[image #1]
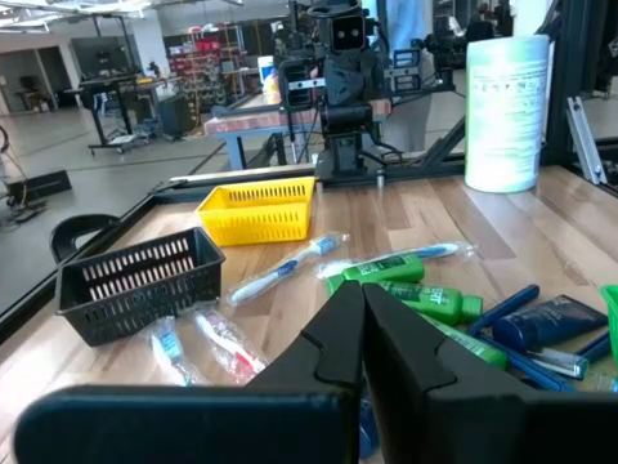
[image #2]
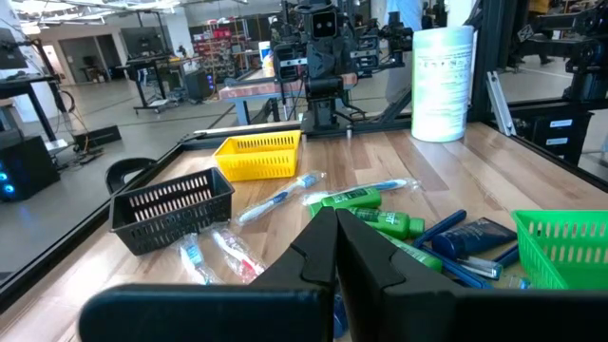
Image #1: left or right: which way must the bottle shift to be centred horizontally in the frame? Left.
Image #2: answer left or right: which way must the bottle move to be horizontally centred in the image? Left.
